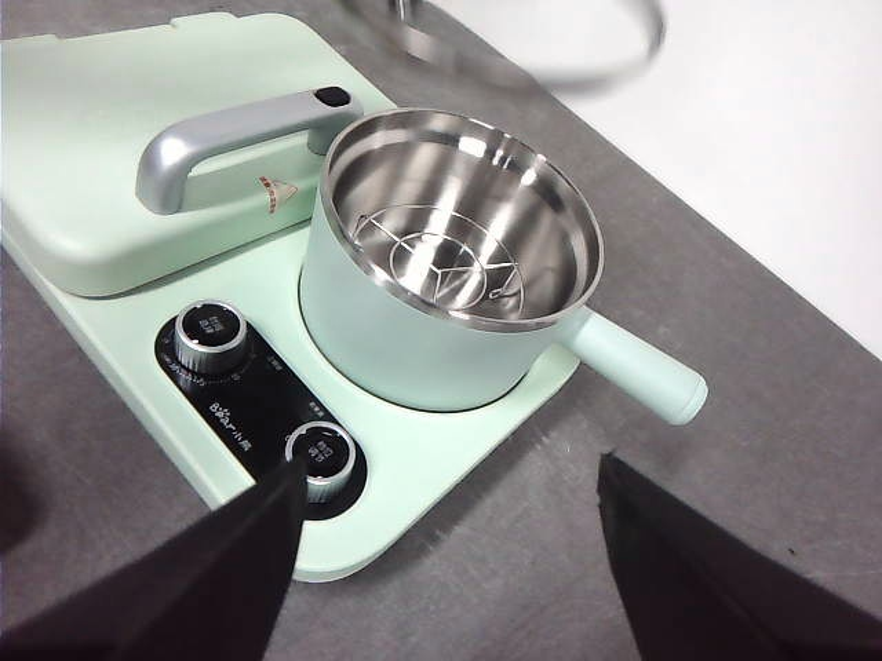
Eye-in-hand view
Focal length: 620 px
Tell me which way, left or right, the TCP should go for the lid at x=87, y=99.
Left

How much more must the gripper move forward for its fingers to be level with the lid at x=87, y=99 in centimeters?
27.3 centimetres

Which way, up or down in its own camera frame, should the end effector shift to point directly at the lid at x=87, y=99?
Up

